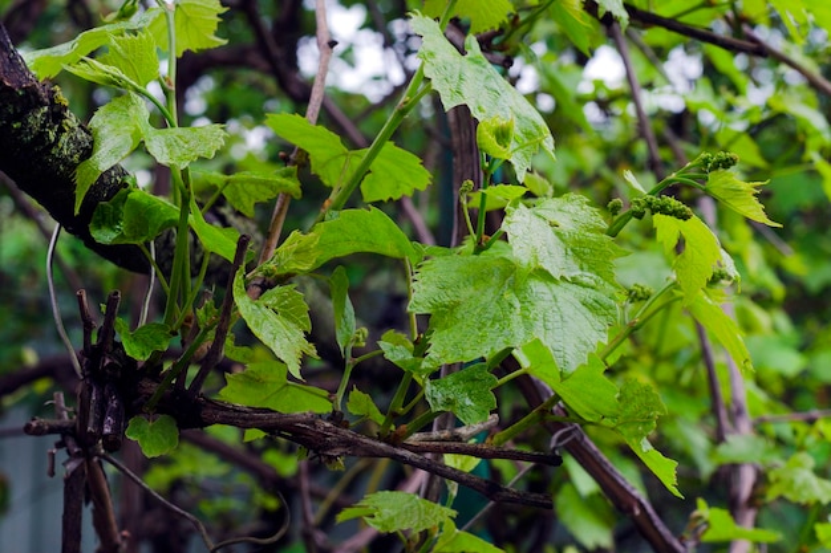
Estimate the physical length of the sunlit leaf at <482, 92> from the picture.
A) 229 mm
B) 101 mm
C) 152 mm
B
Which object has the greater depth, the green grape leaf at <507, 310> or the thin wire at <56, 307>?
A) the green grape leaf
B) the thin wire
B
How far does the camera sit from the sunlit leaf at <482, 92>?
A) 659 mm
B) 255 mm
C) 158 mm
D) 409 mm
A
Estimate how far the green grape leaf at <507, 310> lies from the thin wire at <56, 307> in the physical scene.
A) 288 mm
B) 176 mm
A
